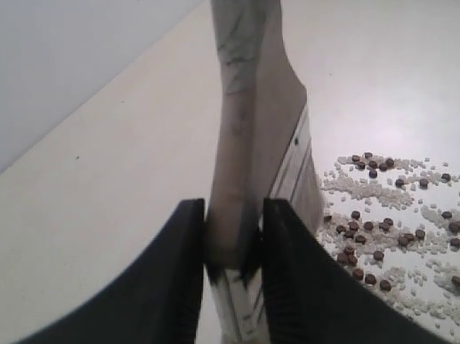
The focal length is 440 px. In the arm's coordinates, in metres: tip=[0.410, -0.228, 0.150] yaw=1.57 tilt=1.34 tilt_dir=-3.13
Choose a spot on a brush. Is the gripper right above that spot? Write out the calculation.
Brush: at (248, 99)
Going straight down, the gripper lands at: (239, 230)
Gap right in the picture ≈ 0.004 m
Gap up in the picture ≈ 0.017 m
Picture right, in the arm's axes = (cos(yaw), sin(yaw)) = (cos(1.57), sin(1.57)) = (0.001, 1.000)
Picture up, in the arm's axes = (-sin(yaw), cos(yaw)) = (-1.000, 0.001)
Move = gap right · picture right + gap up · picture up = 0.004 · (0.001, 1.000) + 0.017 · (-1.000, 0.001) = (-0.017, 0.004) m
Target = tip + move = (0.410, -0.228) + (-0.017, 0.004) = (0.393, -0.224) m
Length of the move = √((-0.017)² + 0.004²) = 0.017 m
Lined up (within 0.02 m)? 0.017 < 0.02, so yes
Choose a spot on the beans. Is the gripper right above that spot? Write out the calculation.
Beans: at (404, 236)
Going straight down, the gripper lands at: (239, 230)
Gap right in the picture ≈ 0.121 m
Gap up in the picture ≈ 0.152 m
Picture right, in the arm's axes = (cos(yaw), sin(yaw)) = (cos(1.57), sin(1.57)) = (0.001, 1.000)
Picture up, in the arm's axes = (-sin(yaw), cos(yaw)) = (-1.000, 0.001)
Move = gap right · picture right + gap up · picture up = 0.121 · (0.001, 1.000) + 0.152 · (-1.000, 0.001) = (-0.152, 0.121) m
Target = tip + move = (0.410, -0.228) + (-0.152, 0.121) = (0.258, -0.107) m
Length of the move = √((-0.152)² + 0.121²) = 0.194 m
Lined up (within 0.02 m)? 0.194 ≥ 0.02, so no
